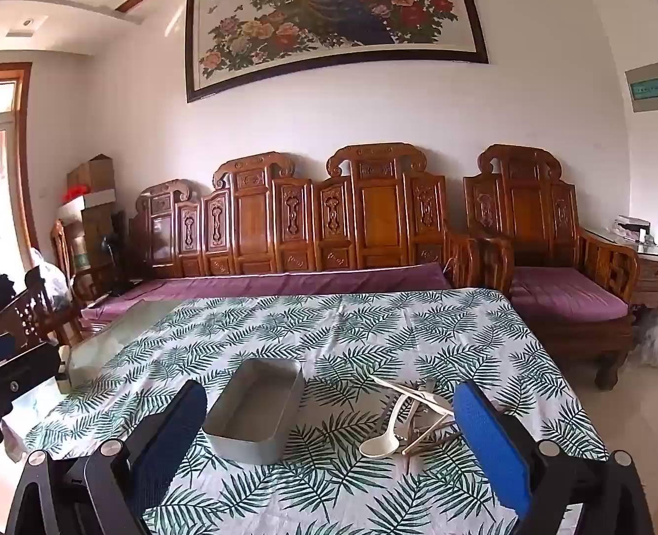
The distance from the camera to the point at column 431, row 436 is 0.39 metres.
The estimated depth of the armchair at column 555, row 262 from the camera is 1.32 metres.
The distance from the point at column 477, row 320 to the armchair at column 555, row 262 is 1.06 metres.
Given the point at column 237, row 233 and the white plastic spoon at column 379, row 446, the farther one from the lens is the point at column 237, row 233.
